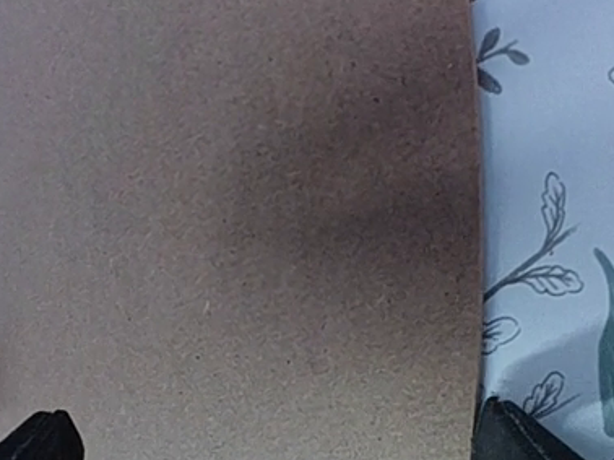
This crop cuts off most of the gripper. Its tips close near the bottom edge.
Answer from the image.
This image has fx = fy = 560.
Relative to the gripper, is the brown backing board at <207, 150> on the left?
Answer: Yes
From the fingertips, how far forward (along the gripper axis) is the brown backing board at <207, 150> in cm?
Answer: The brown backing board at <207, 150> is 6.8 centimeters ahead.
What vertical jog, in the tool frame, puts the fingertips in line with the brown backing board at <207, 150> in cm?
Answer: 2.9 centimeters up in the tool frame.
